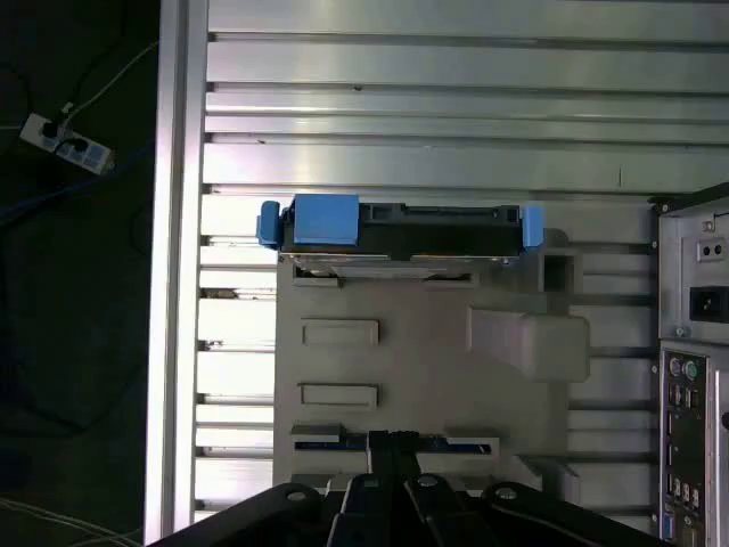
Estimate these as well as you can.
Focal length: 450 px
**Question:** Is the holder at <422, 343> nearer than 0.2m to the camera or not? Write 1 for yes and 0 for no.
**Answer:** 0

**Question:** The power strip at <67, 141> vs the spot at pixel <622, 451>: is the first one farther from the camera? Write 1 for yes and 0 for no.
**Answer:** 1

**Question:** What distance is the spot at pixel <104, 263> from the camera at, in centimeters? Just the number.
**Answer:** 115

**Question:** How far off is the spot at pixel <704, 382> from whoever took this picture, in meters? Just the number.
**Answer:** 0.29

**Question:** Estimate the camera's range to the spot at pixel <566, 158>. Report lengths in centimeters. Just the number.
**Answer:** 34

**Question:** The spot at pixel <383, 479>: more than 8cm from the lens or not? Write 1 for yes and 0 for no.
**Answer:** 1

